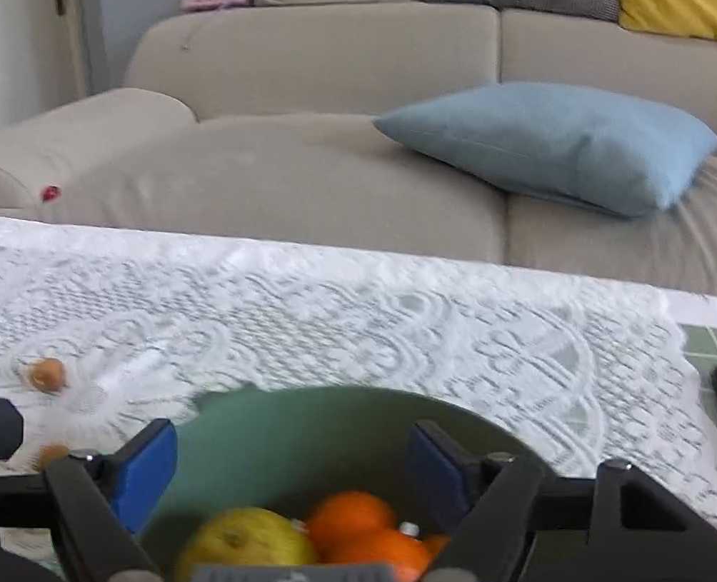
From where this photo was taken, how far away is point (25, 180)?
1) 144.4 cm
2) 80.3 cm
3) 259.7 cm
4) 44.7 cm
2
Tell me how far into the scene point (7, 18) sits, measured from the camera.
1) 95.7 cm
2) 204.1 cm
2
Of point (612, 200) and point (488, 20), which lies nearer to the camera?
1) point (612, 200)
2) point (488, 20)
1
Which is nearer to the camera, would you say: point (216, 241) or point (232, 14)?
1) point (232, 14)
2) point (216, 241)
2
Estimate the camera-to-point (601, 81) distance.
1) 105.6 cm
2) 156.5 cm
1
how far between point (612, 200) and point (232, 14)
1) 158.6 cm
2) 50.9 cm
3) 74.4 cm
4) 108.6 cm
4
